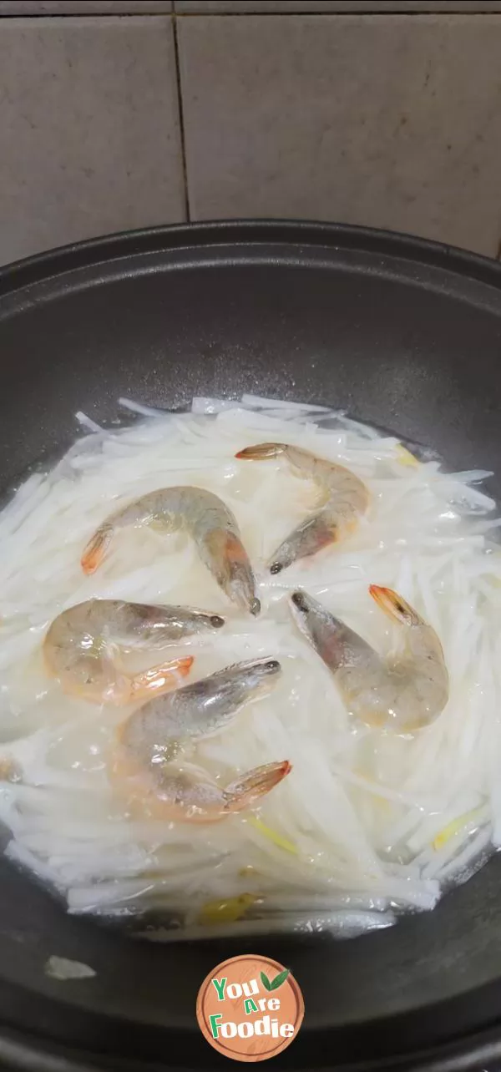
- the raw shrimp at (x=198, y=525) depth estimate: 0.41 m
